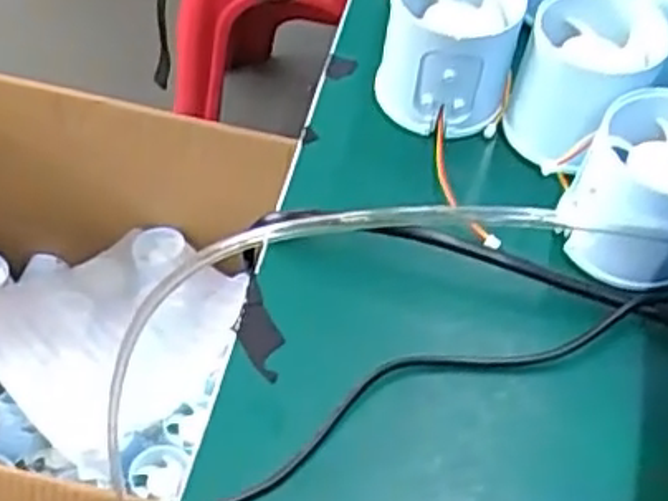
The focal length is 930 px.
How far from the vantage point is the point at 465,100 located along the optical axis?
0.38 meters

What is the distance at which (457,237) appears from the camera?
1.120 ft

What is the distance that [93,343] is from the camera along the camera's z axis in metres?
0.83

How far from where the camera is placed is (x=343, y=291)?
344 millimetres

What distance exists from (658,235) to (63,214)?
0.76 m

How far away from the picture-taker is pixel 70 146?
884 millimetres

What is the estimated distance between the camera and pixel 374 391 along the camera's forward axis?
0.32 metres

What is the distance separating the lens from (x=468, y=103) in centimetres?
38.4

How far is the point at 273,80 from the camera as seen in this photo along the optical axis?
1493 millimetres

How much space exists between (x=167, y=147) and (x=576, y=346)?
0.60 meters

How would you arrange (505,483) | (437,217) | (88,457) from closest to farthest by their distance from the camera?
1. (505,483)
2. (437,217)
3. (88,457)

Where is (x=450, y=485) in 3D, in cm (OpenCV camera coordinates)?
(3.8, 7.7, 30.1)

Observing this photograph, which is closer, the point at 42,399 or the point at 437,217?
the point at 437,217

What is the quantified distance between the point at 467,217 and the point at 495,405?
2.65 inches

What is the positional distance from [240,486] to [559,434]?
0.360 feet

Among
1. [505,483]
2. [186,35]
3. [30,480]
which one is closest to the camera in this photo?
[505,483]

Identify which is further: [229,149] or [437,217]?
[229,149]

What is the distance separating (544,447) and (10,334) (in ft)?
2.10

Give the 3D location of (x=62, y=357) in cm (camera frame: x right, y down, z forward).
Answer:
(-24.1, 9.5, 81.4)

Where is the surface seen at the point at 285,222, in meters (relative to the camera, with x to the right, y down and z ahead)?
(-0.018, -0.010, 0.348)

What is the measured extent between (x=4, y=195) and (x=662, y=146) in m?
0.77

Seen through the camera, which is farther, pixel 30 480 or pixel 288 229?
pixel 30 480

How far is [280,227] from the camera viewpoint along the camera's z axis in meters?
0.35
